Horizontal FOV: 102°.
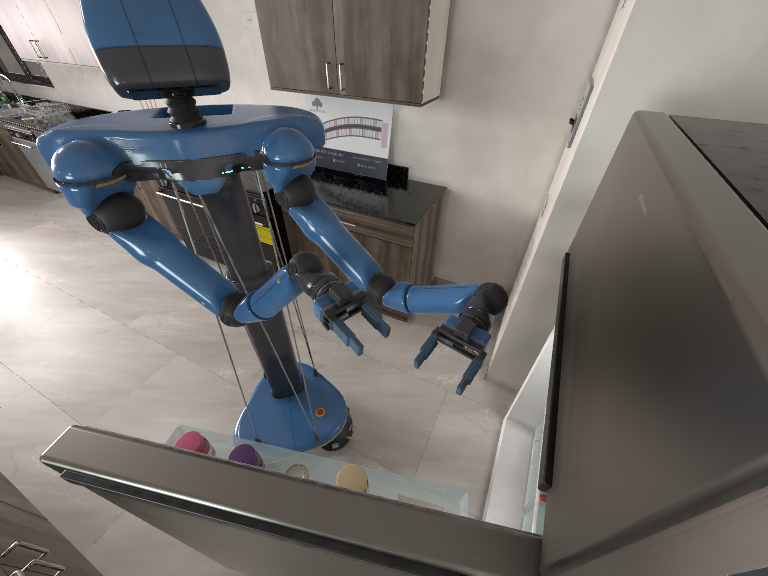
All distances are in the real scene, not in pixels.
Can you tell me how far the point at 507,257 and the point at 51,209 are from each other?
5.291 meters

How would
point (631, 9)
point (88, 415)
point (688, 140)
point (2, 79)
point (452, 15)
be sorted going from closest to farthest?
1. point (688, 140)
2. point (631, 9)
3. point (452, 15)
4. point (88, 415)
5. point (2, 79)

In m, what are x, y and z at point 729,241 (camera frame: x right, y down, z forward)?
(0.357, -0.048, 0.323)

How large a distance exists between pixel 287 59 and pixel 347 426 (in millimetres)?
2212

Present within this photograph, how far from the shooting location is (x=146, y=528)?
1467 millimetres

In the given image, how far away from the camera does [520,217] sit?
217.8 cm

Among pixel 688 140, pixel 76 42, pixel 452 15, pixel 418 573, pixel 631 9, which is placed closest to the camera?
pixel 418 573

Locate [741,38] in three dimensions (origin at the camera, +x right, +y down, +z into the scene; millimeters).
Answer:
(965, -673, 843)

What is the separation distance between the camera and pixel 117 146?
698 mm

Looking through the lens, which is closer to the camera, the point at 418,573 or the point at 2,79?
the point at 418,573

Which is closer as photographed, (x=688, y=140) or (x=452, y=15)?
(x=688, y=140)

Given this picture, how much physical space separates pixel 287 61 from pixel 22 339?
275.7 cm

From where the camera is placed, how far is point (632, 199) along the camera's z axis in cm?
60.1

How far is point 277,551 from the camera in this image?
0.713 meters

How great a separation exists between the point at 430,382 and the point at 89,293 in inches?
117.09

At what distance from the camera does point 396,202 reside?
2077 millimetres

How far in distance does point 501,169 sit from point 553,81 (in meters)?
0.518

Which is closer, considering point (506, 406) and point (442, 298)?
point (442, 298)

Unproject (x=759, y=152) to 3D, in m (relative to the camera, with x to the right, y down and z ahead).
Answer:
(0.687, -0.248, 0.572)

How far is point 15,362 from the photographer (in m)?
2.152

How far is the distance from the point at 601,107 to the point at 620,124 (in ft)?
0.284

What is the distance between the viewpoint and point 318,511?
530 millimetres

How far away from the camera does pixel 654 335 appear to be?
0.364 meters
